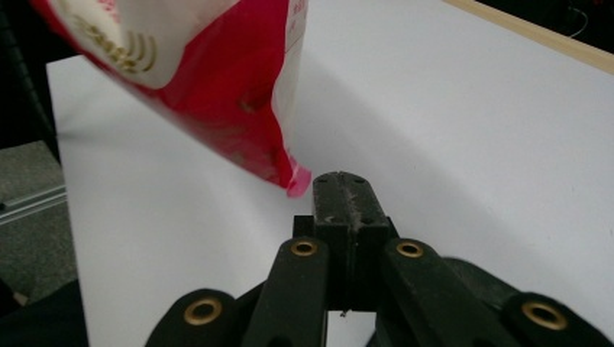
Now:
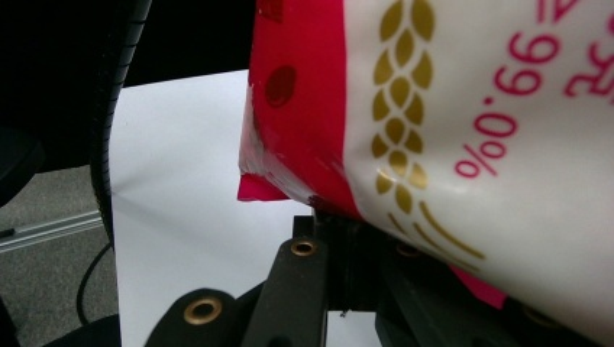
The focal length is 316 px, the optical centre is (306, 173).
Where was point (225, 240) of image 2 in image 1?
[167, 202]
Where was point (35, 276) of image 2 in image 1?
[34, 245]
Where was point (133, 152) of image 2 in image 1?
[80, 126]
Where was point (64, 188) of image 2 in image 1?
[45, 159]
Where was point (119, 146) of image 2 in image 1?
[65, 122]
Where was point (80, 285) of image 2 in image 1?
hidden
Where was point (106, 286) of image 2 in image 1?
hidden
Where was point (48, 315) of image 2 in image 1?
[54, 278]
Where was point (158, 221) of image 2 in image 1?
[106, 191]
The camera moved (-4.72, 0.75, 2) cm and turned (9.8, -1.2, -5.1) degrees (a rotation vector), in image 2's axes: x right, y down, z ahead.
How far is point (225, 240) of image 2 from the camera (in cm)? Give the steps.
Match in image 1: (167, 202)
Lens distortion: small
With the camera's turn undone = (167, 202) rotated by (-9.8, 1.2, 5.1) degrees = (167, 245)
Disparity in x = 167 − 225 = -58 px
Pixels from centre = 167 − 306 = -139 px
Depth = (focal length × move right − pixels from centre × move ahead) / disparity = (316 × (-4.72) − (-139) × 2) / (-58) = (-1491.52 − (-278)) / (-58) = -1213.52 / (-58) = 20.9 cm
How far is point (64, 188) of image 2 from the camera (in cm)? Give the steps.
Match in image 1: (45, 159)
Lens distortion: small
With the camera's turn undone = (45, 159) rotated by (-9.8, 1.2, 5.1) degrees = (56, 190)
Disparity in x = 56 − 64 = -8 px, too small to triangulate
Depth by eye ≈ 115.2 cm
